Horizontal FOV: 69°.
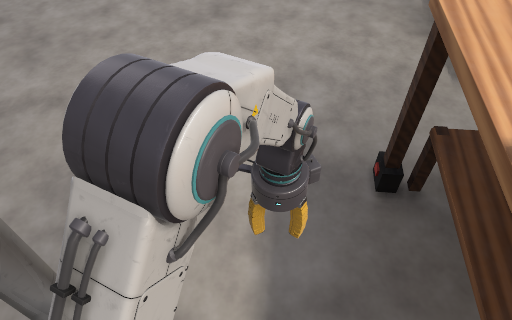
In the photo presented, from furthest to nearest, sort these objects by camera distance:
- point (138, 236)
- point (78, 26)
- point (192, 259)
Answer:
1. point (78, 26)
2. point (192, 259)
3. point (138, 236)

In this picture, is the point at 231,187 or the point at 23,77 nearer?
the point at 231,187

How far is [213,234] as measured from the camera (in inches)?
60.90

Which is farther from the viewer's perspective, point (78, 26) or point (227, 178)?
point (78, 26)

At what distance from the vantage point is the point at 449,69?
2.247 metres

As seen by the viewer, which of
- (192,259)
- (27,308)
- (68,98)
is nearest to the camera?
(27,308)

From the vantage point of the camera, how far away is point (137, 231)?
0.207 m

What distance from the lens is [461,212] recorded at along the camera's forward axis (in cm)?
115.5

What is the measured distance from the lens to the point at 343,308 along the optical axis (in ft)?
4.408

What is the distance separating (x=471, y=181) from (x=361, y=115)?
2.755 feet

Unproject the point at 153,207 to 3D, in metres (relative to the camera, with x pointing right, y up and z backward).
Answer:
(-0.056, -0.026, -0.204)

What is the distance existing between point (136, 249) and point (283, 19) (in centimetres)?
267.5

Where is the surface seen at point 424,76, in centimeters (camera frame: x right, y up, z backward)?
(55.6, 27.6, -123.3)

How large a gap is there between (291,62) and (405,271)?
140.7 cm

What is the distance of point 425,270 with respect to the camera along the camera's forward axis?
143.1cm

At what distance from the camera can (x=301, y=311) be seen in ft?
4.394

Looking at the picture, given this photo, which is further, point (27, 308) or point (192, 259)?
point (192, 259)

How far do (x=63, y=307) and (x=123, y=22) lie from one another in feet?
9.142

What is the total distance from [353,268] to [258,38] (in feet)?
5.464

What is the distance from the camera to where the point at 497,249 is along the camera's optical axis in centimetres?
107.2

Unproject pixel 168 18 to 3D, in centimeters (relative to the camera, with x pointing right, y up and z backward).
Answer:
(-63.1, 102.0, -269.2)

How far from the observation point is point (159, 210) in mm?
204

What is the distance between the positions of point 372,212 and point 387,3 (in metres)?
1.885
